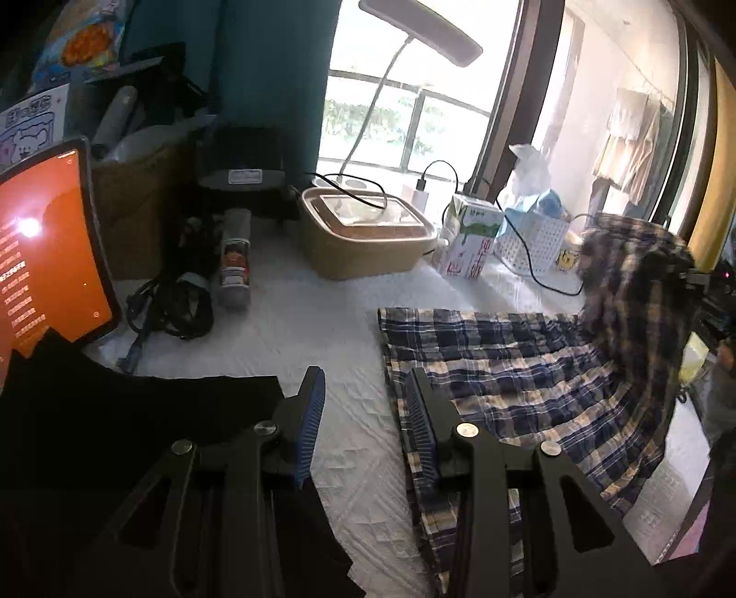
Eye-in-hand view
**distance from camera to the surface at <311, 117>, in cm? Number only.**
28.6

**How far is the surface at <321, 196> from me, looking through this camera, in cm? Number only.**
30.9

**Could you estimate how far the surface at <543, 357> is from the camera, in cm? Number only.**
25.8

